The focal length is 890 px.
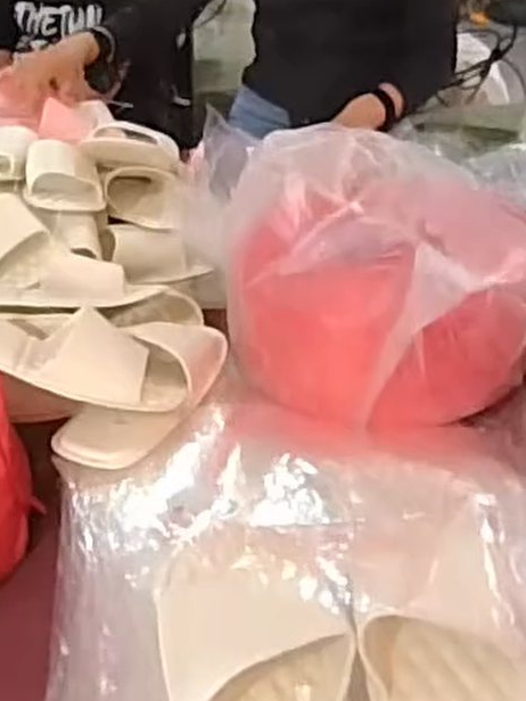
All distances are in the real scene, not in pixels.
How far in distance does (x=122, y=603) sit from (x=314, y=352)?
0.941ft

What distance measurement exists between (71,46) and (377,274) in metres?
0.795

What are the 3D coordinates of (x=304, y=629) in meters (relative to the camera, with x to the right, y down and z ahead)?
(0.025, 0.168, 0.546)

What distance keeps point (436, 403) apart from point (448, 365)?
0.050 m

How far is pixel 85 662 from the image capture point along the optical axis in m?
0.565

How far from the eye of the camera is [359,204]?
88.4cm

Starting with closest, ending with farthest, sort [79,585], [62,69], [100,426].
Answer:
[79,585], [100,426], [62,69]

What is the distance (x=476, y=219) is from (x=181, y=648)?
44.9 centimetres

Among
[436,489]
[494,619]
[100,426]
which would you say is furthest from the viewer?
[100,426]

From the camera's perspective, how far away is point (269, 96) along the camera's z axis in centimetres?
163.1

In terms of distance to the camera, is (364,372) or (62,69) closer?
(364,372)

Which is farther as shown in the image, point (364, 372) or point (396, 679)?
point (364, 372)

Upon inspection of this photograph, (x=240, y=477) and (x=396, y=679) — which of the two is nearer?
(x=396, y=679)

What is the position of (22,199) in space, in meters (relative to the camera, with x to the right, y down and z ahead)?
(-0.283, -0.177, 1.027)

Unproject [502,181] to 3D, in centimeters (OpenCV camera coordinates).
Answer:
(23.9, -16.9, 88.0)

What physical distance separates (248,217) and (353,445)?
259 mm

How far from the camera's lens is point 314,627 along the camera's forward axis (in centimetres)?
54.5

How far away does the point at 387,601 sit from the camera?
0.553 m

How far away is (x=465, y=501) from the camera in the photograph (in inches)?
25.49

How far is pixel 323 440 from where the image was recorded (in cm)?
76.7

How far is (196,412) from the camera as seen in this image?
80.8 cm

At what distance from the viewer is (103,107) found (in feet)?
4.536

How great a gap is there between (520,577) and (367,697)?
13.6 centimetres
